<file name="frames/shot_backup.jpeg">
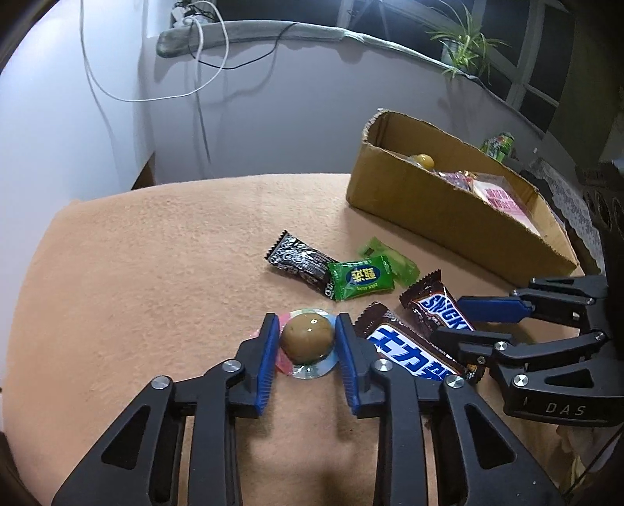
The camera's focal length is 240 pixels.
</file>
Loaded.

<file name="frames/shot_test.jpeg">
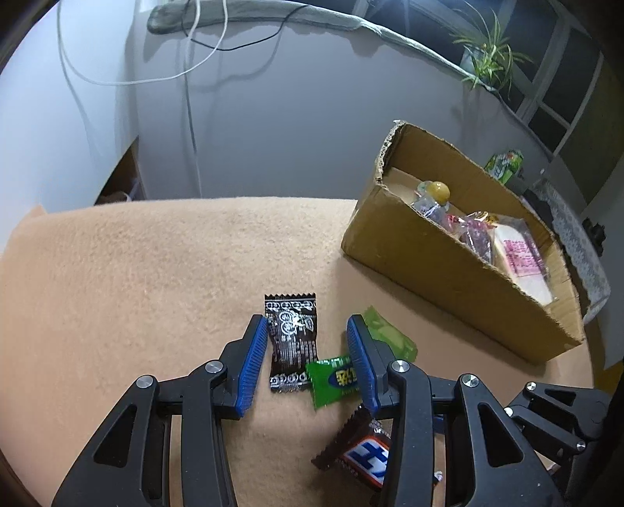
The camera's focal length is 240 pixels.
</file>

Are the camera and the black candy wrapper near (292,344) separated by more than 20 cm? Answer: No
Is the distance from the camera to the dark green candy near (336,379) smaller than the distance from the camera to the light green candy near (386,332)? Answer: Yes
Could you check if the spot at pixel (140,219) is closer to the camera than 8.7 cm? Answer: No
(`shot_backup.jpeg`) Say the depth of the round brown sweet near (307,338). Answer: 11.2 cm
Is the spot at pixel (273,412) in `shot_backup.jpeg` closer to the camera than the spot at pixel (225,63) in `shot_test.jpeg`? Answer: Yes
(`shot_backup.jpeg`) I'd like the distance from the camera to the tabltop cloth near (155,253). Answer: 14.7 cm
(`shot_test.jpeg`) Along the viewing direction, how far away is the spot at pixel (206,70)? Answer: 34.8 cm
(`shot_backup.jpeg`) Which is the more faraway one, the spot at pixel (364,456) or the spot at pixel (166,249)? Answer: The spot at pixel (166,249)
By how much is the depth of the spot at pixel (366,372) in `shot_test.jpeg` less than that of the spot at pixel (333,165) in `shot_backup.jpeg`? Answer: 59.2 cm
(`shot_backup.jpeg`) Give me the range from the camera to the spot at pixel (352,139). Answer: 61.0 cm
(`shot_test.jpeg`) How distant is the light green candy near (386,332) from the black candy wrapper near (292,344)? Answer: 5.8 cm
